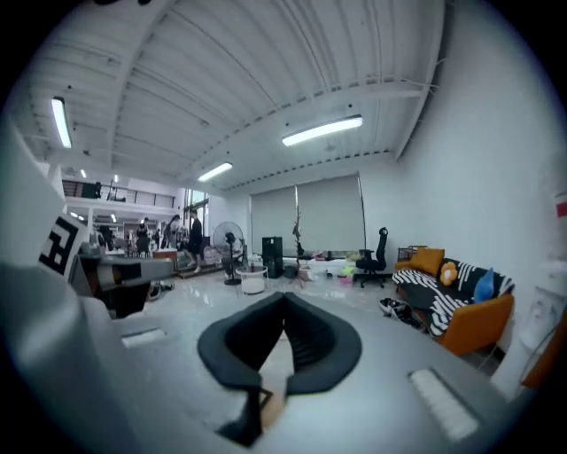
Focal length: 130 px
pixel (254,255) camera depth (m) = 4.48
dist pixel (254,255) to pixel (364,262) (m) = 3.33
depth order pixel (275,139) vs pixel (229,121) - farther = pixel (275,139)
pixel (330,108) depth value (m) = 1.55
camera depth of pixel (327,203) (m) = 3.42
